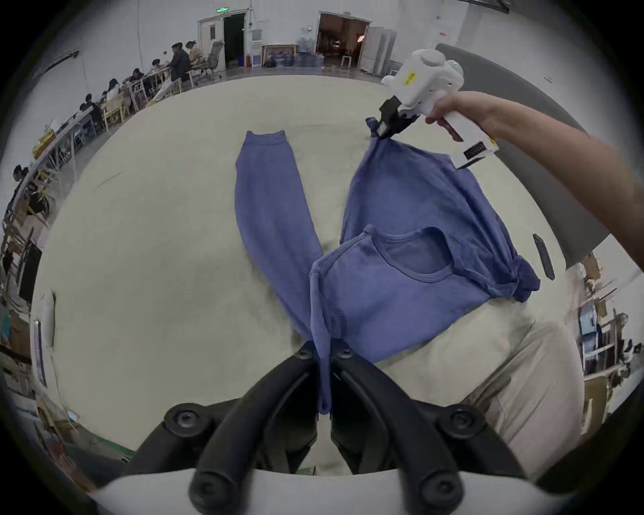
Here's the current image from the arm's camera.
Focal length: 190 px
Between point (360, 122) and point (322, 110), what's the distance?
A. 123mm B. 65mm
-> A
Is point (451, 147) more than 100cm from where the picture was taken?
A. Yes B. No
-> B
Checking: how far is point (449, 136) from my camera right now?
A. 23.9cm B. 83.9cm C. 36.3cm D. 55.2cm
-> D
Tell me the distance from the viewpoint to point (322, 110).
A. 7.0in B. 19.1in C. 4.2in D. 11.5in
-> B
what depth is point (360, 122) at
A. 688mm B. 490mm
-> B
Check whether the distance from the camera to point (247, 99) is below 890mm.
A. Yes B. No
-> A
